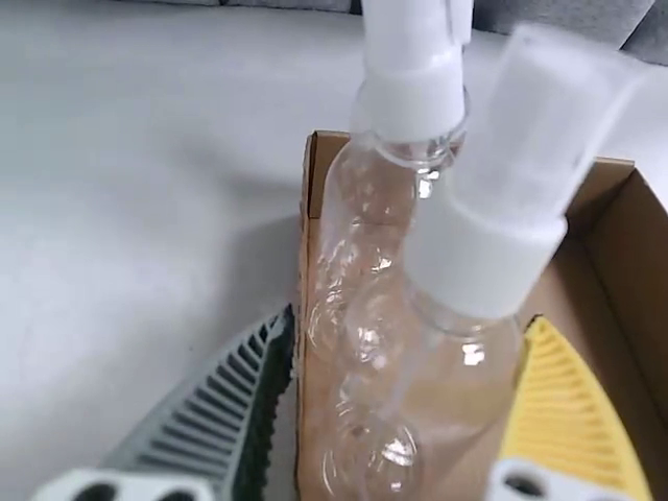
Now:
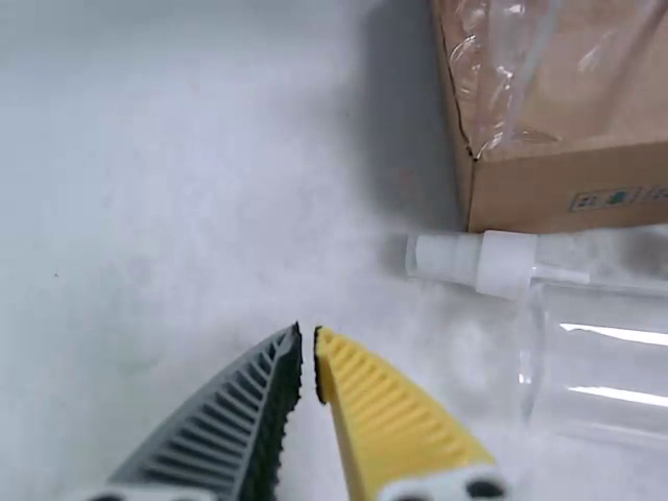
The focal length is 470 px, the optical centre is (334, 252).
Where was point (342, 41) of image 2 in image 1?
[210, 304]
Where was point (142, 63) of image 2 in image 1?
out of view
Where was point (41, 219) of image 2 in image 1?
out of view
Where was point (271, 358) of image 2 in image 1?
on the gripper
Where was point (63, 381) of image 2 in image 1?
out of view
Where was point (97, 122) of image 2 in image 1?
out of view
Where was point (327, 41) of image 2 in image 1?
[194, 301]
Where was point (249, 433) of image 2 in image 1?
on the gripper
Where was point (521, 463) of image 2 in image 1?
out of view
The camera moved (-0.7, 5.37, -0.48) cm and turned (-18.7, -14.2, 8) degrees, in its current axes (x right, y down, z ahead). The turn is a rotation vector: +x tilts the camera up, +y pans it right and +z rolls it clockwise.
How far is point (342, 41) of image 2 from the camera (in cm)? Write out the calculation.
Same point in image 1: (210, 304)
Lens distortion: small
With the camera's turn undone = (210, 304) rotated by (18.7, 14.2, -8) degrees = (327, 158)
Shift in y = 158 - 41 = 117 px
Pixels from centre = 158 - 252 = -94 px
Depth = (focal length · move down - pixels from centre · move ahead) / shift = (470 · 5.37 - (-94) · (-0.48)) / 117 = (2523.9 - 45.12) / 117 = 2478.78 / 117 = 21.2 cm
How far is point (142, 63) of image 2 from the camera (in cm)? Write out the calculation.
Same point in image 1: out of view, so can't triangulate
Depth by eye ≈ 23.2 cm
